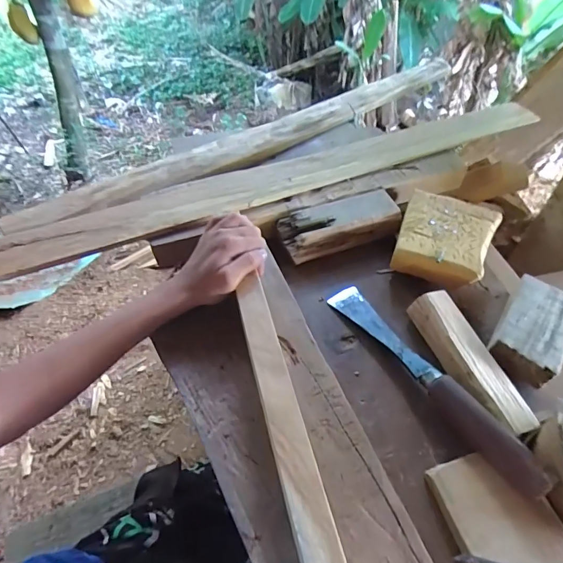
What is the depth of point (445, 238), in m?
0.496
